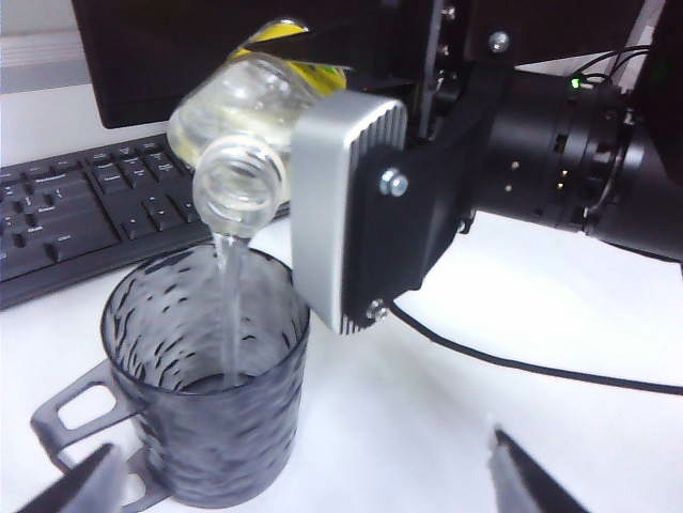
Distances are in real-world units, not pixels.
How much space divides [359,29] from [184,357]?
0.579 ft

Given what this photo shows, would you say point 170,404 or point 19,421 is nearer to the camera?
point 170,404

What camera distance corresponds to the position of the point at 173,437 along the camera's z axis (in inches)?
7.18

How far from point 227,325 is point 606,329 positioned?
25.4 centimetres

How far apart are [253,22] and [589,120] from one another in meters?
0.231

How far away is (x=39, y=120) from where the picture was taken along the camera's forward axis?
1.218ft

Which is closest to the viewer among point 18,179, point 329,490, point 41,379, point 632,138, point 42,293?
point 632,138

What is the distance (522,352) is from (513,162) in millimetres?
179

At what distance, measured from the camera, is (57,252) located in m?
0.306

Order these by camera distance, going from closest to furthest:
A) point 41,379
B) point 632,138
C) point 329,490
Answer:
point 632,138, point 329,490, point 41,379

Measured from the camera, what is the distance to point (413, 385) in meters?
0.283

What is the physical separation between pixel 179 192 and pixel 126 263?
2.71 inches

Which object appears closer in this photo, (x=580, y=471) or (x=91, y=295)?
(x=580, y=471)

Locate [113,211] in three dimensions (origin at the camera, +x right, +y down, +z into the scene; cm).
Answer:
(-15.7, -3.1, 33.9)

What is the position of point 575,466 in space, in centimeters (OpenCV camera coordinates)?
(12.4, 11.1, 25.5)

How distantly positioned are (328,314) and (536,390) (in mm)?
198

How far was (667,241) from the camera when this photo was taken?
163 millimetres

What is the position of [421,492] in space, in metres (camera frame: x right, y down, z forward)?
(0.039, 0.115, 0.237)

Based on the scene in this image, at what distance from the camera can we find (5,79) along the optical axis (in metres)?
0.346

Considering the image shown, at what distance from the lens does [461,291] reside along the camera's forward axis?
1.136 feet

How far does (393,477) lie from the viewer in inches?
9.52

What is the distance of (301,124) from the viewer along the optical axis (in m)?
0.121

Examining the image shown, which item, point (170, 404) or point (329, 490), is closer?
point (170, 404)
